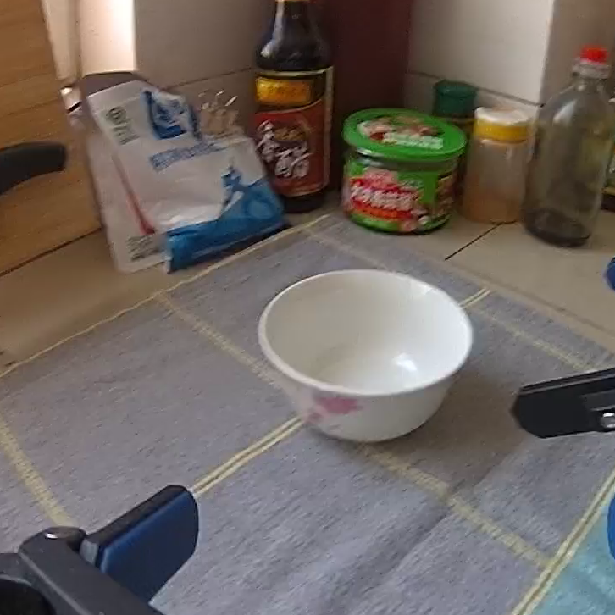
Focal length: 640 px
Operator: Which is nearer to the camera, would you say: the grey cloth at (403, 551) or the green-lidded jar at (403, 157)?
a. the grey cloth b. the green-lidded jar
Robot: a
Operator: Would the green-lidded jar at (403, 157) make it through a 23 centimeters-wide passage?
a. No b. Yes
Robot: b
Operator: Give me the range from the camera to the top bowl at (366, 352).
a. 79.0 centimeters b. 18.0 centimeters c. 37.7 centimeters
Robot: c
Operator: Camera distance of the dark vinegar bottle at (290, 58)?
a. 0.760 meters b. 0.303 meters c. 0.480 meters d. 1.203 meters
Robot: c
